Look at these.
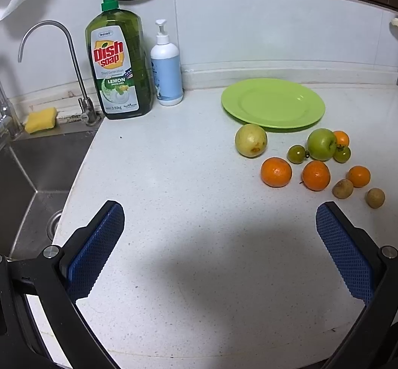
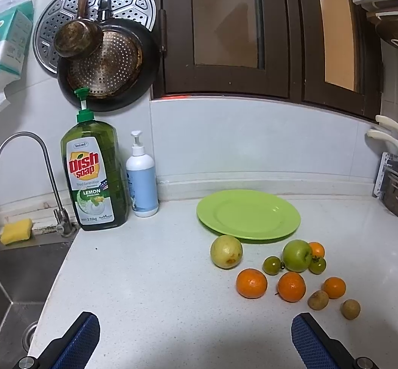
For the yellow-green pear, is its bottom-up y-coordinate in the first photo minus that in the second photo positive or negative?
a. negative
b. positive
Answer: b. positive
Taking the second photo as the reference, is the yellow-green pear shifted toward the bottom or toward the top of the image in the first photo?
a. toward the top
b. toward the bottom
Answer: a. toward the top
